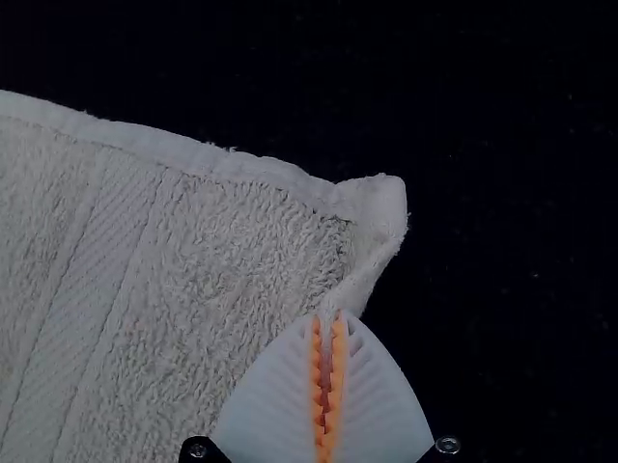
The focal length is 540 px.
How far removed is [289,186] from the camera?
12.7 centimetres

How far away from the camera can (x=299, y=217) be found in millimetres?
126

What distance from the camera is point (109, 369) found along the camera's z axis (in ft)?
0.382

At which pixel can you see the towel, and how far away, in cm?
(221, 241), 12.6 cm

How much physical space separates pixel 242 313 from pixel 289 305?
0.035 ft

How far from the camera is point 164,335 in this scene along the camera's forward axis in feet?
0.384

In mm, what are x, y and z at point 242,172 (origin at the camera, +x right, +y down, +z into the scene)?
(-18, -17, 129)

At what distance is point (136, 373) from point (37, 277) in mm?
41

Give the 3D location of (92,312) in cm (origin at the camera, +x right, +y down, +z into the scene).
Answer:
(-5.6, 1.8, 12.1)

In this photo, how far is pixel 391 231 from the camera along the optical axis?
4.66 inches

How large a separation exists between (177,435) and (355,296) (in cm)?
5.2

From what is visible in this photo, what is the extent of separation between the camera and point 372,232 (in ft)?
0.396

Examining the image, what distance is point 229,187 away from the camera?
12.9cm

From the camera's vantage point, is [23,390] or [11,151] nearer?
[23,390]

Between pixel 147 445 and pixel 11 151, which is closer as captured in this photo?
pixel 147 445

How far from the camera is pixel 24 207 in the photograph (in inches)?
5.21
